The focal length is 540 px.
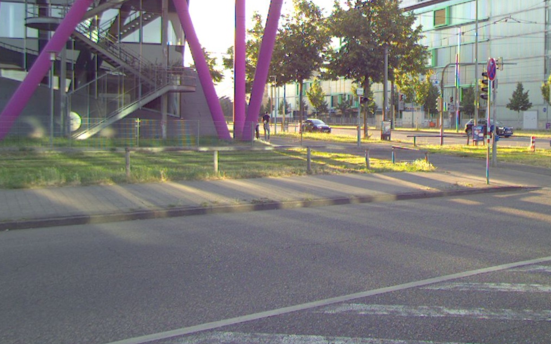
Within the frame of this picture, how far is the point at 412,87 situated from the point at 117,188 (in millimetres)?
50305

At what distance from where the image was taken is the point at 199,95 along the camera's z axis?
1532 inches

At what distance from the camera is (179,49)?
119ft

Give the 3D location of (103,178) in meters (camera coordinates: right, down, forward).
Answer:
(-3.77, 0.11, 12.51)

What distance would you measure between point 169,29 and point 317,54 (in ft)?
51.4

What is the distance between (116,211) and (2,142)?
17.6 meters

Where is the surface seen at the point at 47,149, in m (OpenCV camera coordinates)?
(-8.77, -0.89, 22.06)

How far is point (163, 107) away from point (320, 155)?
610 inches

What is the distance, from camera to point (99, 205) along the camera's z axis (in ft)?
31.5

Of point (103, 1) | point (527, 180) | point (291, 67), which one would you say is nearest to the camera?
point (527, 180)

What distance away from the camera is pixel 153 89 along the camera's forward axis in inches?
1244

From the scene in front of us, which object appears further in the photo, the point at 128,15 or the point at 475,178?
the point at 128,15

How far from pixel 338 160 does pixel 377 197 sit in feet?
25.7

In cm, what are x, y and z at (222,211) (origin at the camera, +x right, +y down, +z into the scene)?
(-88, 64, 959)

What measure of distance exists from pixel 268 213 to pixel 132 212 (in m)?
2.23

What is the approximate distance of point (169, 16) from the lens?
118 feet

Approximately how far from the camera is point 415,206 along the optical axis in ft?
32.5

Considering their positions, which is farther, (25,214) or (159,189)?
(159,189)

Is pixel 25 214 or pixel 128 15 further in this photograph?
pixel 128 15

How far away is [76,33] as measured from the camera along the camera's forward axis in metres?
31.3

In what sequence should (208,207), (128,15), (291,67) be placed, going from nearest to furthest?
(208,207), (128,15), (291,67)

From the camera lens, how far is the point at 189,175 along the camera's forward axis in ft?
43.8

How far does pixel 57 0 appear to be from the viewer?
1201 inches
